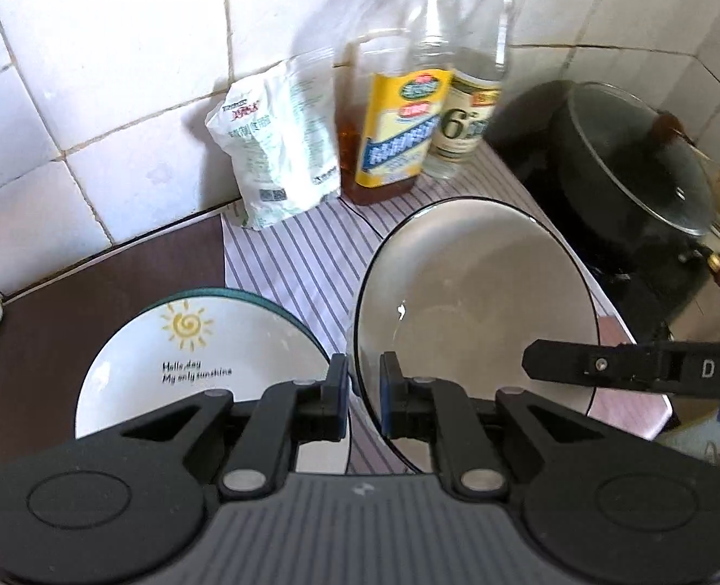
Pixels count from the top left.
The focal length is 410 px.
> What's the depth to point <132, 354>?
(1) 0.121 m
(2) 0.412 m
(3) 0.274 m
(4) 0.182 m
(3)
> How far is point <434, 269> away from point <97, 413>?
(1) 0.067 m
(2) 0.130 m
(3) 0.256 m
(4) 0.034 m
(3)
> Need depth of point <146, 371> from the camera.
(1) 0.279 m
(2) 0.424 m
(1)
